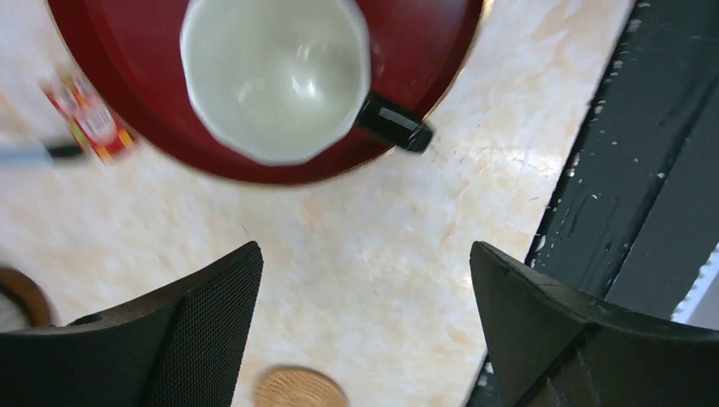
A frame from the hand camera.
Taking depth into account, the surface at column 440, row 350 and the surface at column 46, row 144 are 39.2 centimeters apart.
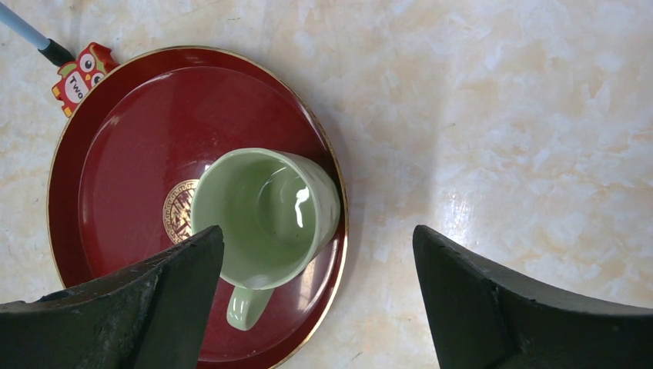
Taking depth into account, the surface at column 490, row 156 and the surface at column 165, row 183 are 29.0 centimeters apart.
